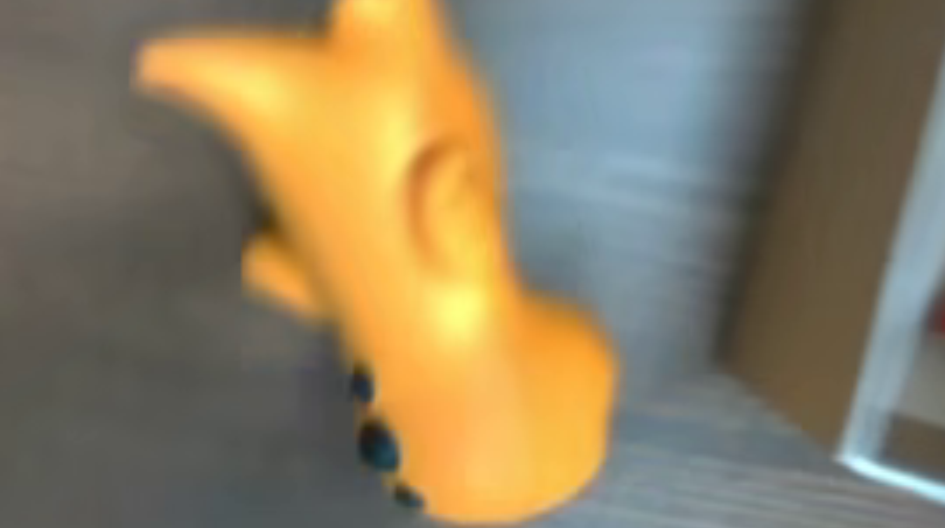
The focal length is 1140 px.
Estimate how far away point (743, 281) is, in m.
0.327
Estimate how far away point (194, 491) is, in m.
0.327
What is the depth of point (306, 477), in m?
0.328
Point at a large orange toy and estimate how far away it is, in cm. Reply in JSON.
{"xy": [344, 103], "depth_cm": 26.2}
